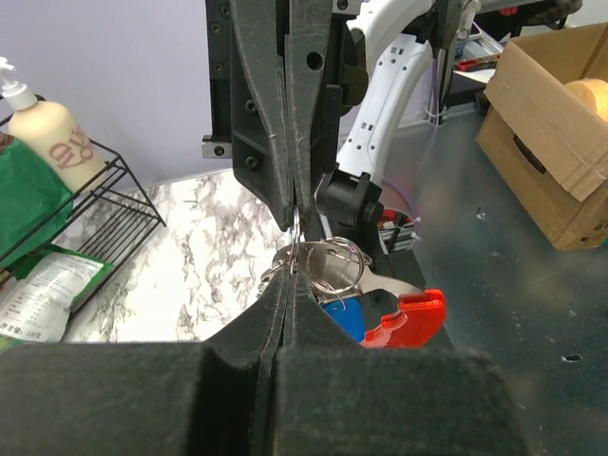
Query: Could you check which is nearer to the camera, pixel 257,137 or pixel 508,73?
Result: Pixel 257,137
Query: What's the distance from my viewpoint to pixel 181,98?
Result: Around 69.7 centimeters
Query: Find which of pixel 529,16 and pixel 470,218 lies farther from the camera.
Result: Pixel 529,16
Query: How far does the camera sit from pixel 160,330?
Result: Around 55.9 centimeters
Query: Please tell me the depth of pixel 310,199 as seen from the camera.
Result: Around 15.4 centimeters
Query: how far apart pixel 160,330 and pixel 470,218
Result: Around 53.1 centimeters
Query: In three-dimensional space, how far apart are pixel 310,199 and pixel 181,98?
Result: Around 63.8 centimeters
